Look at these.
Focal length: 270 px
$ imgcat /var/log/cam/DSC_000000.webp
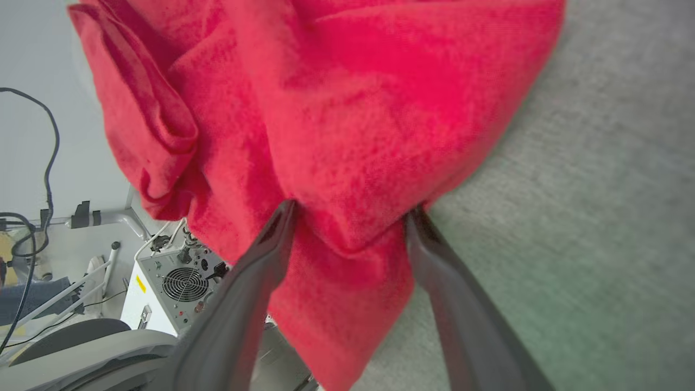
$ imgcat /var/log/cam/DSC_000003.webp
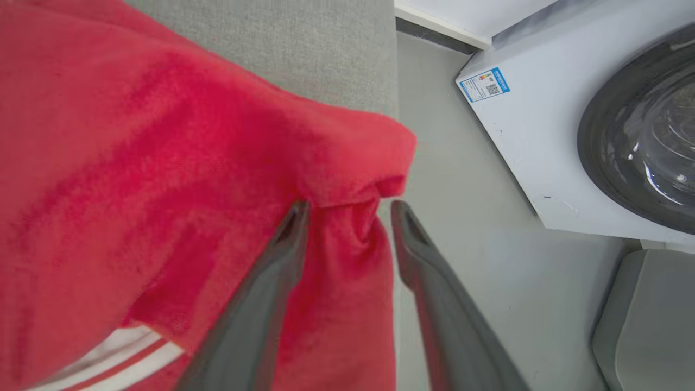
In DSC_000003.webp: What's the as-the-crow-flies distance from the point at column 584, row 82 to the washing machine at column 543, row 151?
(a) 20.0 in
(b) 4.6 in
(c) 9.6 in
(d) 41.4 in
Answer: c
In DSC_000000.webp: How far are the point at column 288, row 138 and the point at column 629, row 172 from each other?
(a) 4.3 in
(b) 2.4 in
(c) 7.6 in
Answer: a
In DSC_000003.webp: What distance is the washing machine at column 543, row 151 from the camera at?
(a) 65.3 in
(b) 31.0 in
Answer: b
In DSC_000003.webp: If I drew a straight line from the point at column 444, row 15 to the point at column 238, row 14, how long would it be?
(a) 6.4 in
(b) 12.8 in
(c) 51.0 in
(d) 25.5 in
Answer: d
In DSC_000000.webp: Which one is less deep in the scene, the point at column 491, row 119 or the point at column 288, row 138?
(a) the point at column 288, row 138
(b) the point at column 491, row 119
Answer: b
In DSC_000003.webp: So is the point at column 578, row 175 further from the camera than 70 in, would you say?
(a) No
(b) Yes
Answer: a
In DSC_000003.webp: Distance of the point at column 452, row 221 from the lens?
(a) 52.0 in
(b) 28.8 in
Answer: b
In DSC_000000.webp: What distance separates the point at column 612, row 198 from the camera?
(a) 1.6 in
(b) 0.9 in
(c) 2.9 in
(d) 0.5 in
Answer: c
